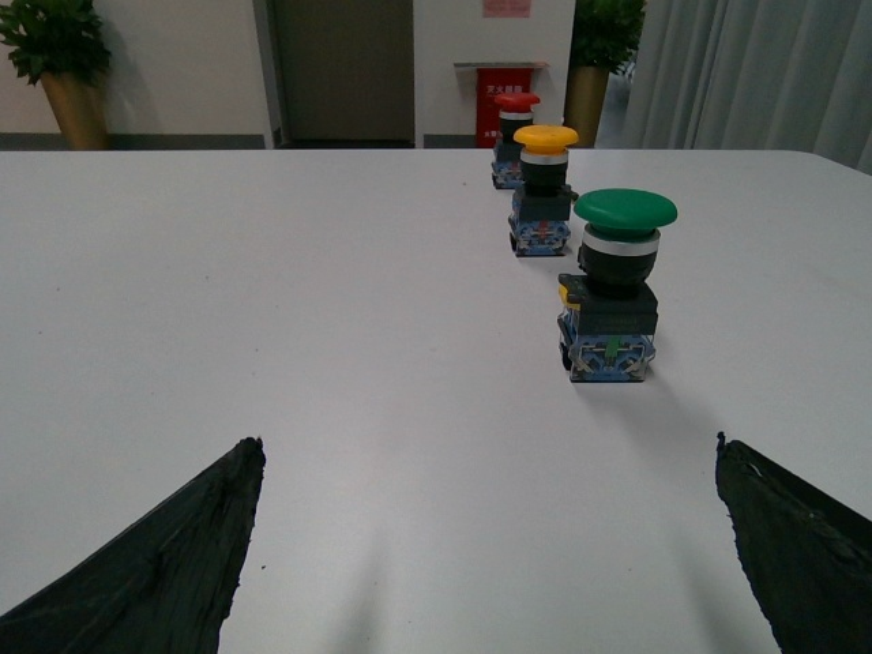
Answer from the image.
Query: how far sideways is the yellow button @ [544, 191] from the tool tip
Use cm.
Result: Looks like 5.8cm right.
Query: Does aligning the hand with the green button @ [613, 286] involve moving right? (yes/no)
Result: yes
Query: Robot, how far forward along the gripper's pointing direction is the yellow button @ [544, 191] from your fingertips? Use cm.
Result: Approximately 25.9cm.
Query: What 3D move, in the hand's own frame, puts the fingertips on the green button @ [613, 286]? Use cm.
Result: Shift 6.3cm right, 2.3cm down and 12.3cm forward.
